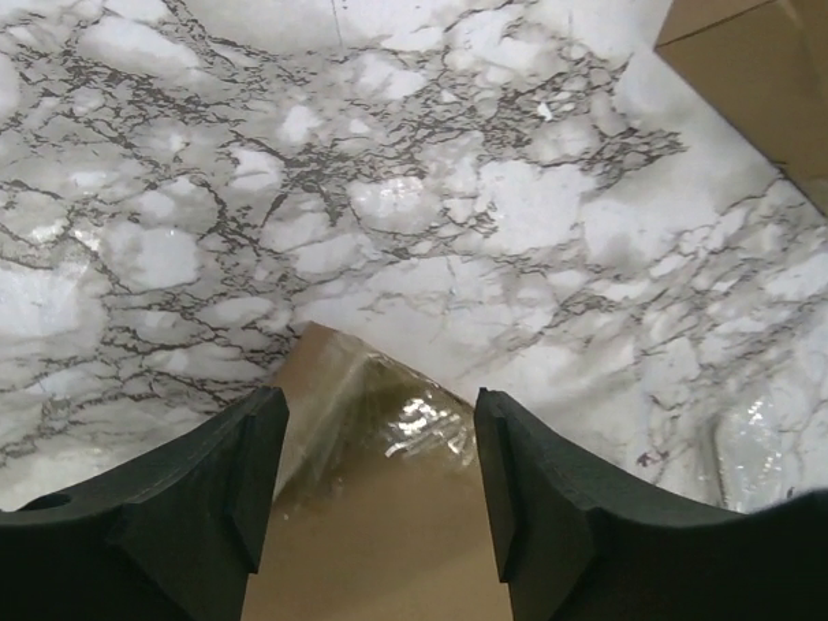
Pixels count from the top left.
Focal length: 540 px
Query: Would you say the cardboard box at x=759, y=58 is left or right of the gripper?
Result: right
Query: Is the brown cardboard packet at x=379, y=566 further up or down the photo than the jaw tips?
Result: down
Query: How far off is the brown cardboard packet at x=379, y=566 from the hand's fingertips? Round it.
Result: 6 cm
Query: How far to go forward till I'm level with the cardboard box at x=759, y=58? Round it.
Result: 16 cm
